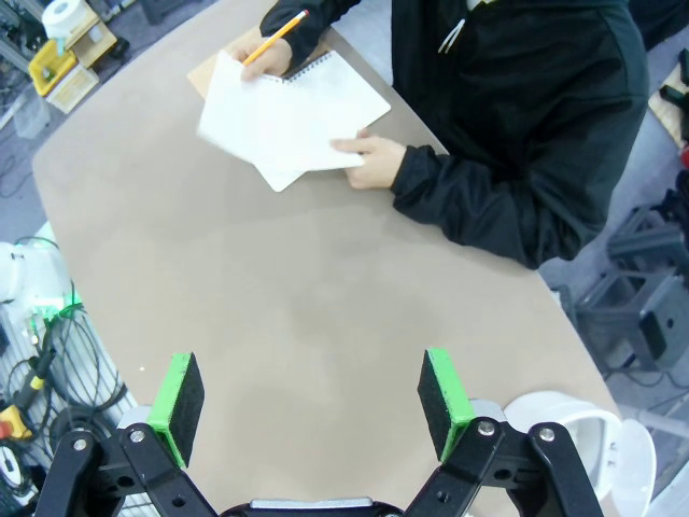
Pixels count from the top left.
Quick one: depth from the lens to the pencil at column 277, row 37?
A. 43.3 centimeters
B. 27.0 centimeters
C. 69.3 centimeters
A. 43.3 centimeters
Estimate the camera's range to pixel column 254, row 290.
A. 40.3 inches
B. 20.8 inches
B. 20.8 inches
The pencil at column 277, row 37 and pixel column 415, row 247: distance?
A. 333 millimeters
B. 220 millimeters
A. 333 millimeters
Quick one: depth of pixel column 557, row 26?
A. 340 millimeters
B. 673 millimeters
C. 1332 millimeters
A. 340 millimeters
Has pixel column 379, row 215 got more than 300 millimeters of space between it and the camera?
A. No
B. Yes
B. Yes
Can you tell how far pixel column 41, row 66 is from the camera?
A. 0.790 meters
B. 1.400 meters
B. 1.400 meters
